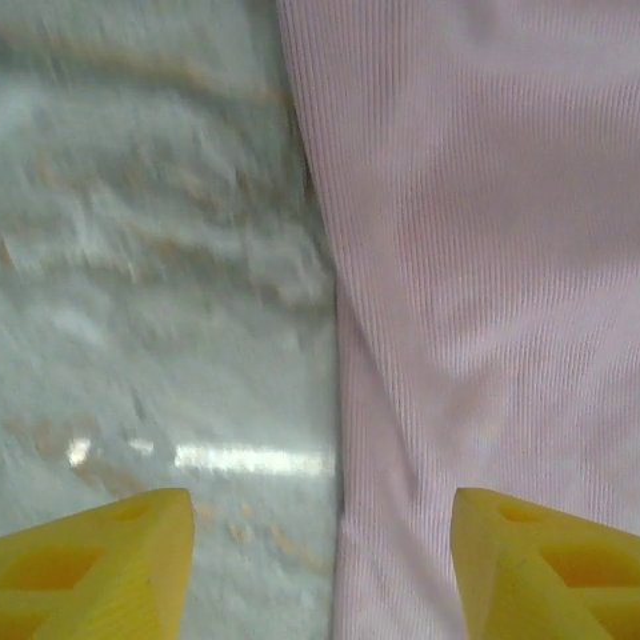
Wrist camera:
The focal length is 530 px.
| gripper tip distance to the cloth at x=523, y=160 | 12.4cm |
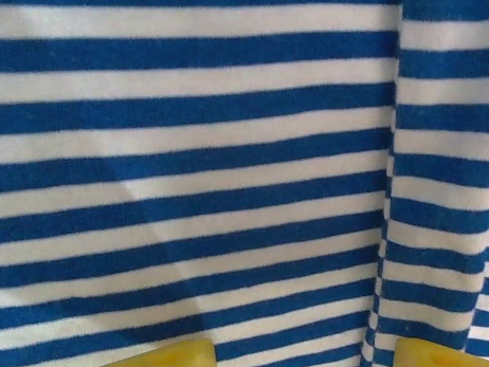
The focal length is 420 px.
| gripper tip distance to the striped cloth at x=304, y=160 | 4.6cm |
